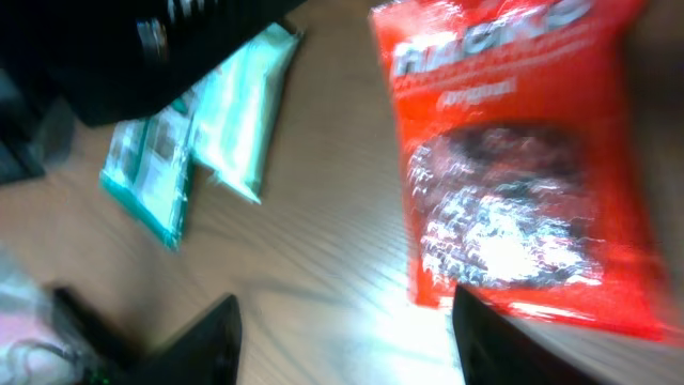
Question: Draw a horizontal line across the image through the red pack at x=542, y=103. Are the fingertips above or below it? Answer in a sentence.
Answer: The fingertips appear below the red pack at x=542, y=103 in the image.

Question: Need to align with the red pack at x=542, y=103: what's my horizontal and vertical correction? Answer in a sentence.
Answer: The gripper is lined up with the red pack once it moves 9.1 cm right and 4.3 cm up.

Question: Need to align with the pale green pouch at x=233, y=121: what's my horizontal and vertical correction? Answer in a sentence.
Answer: The gripper is lined up with the pale green pouch at x=233, y=121 once it moves 7.7 cm left and 1.3 cm up.

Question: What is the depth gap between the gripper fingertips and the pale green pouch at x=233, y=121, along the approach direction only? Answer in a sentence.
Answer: Projected onto the approach axis, the distance from the fingertips to the pale green pouch at x=233, y=121 comes to 17.7 cm.

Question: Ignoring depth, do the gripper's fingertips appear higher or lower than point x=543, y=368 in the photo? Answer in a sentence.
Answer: In the photo, the gripper's fingertips appear higher than point x=543, y=368.

